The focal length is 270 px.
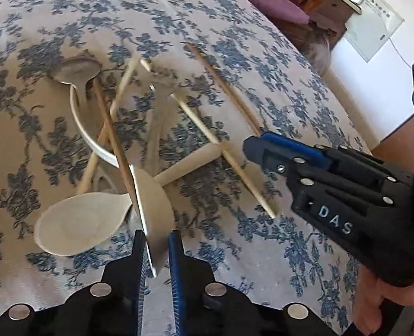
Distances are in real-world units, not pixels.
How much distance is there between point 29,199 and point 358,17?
6.322 feet

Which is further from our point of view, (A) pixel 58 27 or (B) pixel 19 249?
(A) pixel 58 27

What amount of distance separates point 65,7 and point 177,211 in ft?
0.931

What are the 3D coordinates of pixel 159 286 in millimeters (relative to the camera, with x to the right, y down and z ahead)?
(-28, 76, 155)

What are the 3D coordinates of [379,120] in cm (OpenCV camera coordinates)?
(115.6, -30.6, 146.8)

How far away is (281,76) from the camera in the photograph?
35.8cm

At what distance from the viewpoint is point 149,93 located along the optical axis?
0.232 metres

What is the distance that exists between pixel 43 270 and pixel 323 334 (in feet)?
0.483

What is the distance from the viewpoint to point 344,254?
242 millimetres

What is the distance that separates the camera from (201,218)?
192 mm

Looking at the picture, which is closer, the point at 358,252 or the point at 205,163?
the point at 358,252

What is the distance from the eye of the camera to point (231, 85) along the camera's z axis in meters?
0.291

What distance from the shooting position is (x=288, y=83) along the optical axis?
35.9 centimetres

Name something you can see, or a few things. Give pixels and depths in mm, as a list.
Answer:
- cream ladle spoon (154, 207): 133 mm

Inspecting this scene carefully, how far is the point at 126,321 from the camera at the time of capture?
64 mm

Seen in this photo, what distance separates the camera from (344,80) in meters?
1.598

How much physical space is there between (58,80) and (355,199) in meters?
0.237

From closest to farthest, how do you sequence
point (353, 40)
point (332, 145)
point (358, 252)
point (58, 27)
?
point (358, 252)
point (58, 27)
point (332, 145)
point (353, 40)
